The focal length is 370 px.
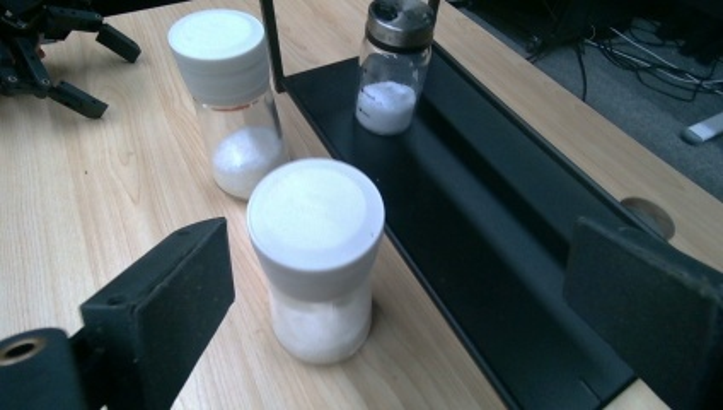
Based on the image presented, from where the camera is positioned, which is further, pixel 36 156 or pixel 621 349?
pixel 36 156

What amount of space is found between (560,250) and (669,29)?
7.370ft

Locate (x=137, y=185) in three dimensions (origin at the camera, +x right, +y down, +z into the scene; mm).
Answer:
(-196, -18, 324)

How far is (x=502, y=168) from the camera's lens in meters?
0.35

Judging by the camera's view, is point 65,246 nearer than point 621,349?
No

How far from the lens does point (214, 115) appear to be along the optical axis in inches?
9.69

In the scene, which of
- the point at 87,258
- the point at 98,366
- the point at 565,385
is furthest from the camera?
the point at 87,258

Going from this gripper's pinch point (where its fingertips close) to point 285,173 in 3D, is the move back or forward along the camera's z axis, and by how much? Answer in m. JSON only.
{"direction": "forward", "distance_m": 0.052}

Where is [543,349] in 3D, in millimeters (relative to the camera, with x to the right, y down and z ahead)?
(124, 98, 251)

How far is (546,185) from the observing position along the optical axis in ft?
1.11

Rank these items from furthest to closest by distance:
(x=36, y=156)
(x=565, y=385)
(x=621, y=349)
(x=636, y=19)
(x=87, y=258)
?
(x=636, y=19) > (x=36, y=156) > (x=87, y=258) > (x=565, y=385) > (x=621, y=349)

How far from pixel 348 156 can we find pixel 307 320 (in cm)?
18.5

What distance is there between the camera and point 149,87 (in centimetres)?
40.3

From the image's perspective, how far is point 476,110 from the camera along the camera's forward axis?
0.40 meters

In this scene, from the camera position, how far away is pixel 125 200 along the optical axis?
1.029ft

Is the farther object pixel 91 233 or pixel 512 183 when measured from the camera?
pixel 512 183

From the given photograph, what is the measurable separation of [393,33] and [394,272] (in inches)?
7.20

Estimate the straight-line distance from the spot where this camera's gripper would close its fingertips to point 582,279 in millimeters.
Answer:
51

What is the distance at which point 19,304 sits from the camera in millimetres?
256

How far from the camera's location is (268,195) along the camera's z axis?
15.7 centimetres

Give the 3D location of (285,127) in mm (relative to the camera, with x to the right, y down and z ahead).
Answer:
(-77, -80, 380)

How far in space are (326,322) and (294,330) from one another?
2.6cm

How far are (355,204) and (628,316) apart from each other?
102 mm

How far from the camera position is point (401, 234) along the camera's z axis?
11.70 inches

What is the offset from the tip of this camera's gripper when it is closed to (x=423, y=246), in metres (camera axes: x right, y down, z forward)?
(0.040, 0.026, 0.180)

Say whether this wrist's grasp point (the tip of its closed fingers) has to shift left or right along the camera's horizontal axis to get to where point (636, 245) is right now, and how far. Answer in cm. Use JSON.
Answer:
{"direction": "right", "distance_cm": 4.7}

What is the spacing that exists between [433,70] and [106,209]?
36.1 cm
